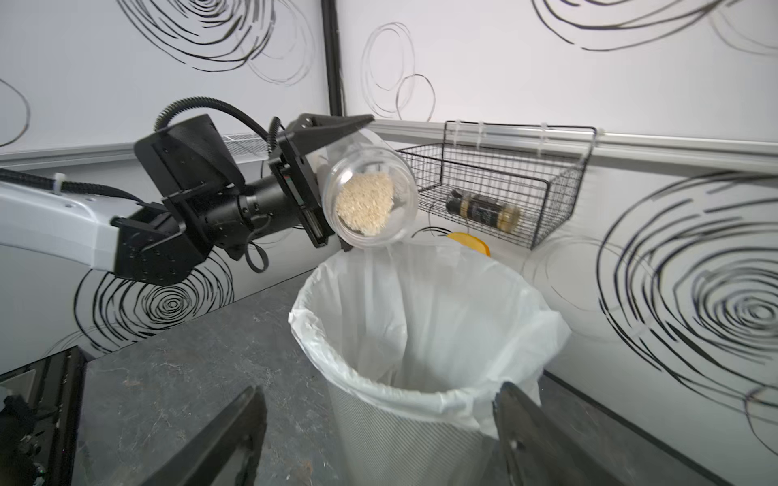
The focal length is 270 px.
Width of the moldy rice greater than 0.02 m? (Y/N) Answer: Y
